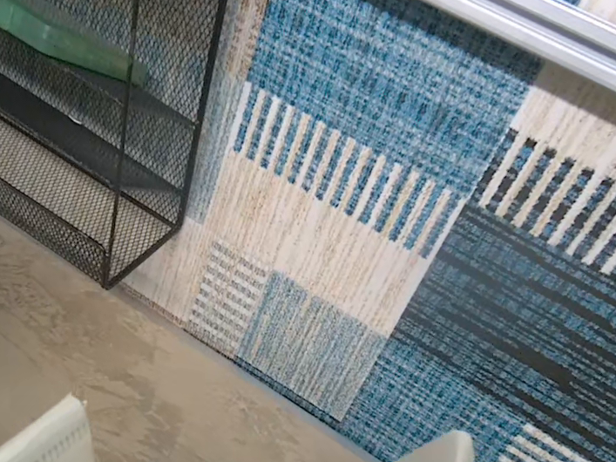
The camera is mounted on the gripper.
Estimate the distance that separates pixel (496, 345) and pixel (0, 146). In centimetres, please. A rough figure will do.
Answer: approximately 57 cm
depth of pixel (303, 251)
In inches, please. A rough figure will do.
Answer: approximately 23 in
